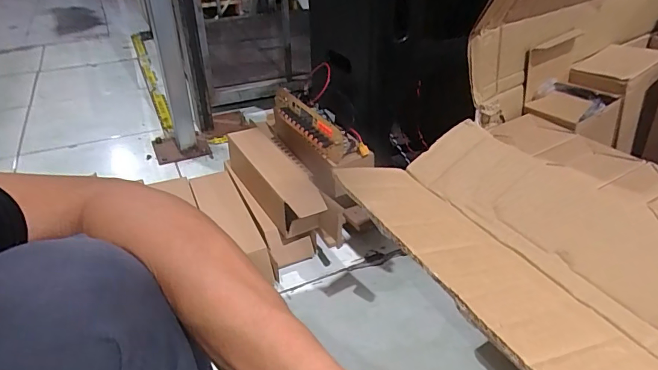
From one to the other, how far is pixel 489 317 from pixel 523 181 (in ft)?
0.602

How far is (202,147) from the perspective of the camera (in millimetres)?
1235

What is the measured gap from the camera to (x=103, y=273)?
212mm

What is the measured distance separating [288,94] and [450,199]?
1.815 ft

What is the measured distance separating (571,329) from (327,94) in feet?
2.367

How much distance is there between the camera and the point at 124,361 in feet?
0.660

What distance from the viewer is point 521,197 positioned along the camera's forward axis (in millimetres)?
429

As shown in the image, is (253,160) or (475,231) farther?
(253,160)

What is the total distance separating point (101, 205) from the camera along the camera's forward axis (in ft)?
0.869

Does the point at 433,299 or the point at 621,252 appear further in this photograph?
the point at 433,299

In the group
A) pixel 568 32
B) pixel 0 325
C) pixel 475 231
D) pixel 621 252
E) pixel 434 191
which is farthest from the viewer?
pixel 568 32

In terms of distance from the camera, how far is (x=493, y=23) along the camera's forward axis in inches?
19.03

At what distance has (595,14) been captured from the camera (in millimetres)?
567

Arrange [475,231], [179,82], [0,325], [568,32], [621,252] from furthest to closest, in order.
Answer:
[179,82] → [568,32] → [475,231] → [621,252] → [0,325]

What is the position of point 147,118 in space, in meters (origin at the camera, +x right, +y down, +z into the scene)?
(-0.573, -0.209, 1.392)

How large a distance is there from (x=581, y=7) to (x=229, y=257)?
21.48 inches

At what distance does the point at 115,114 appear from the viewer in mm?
1470

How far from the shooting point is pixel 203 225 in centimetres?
25.6

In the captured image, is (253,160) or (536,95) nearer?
(536,95)

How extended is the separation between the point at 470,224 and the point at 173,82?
1037 mm

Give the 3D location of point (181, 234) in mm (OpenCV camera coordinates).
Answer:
(-82, 28, 245)

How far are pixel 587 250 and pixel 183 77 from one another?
112.6 cm

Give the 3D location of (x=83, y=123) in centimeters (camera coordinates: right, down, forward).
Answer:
(-82.2, -20.8, 147.9)
